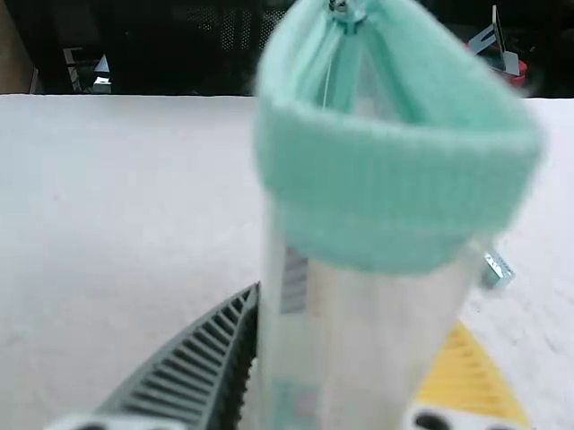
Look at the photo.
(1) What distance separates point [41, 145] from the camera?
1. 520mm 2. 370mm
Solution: 2
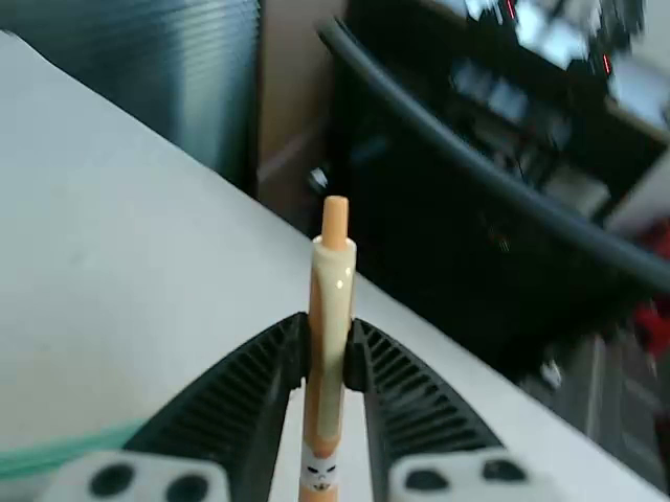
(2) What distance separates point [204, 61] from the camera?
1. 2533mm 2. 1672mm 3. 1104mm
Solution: 3
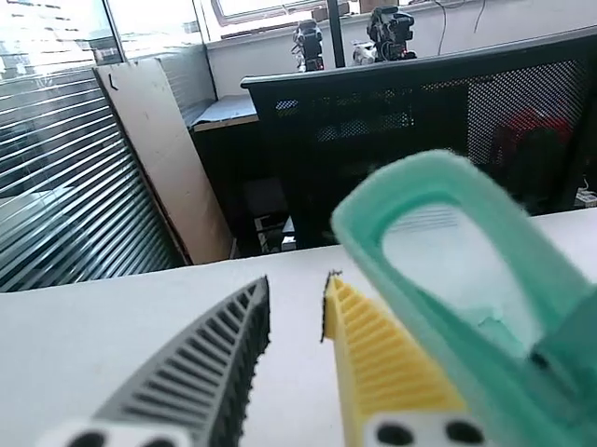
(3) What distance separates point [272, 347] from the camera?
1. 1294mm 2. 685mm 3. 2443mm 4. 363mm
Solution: 4
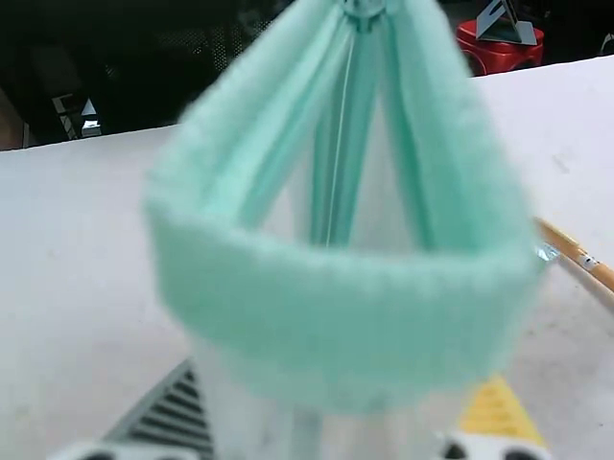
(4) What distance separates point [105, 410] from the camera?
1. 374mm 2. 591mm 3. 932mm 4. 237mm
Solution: 4
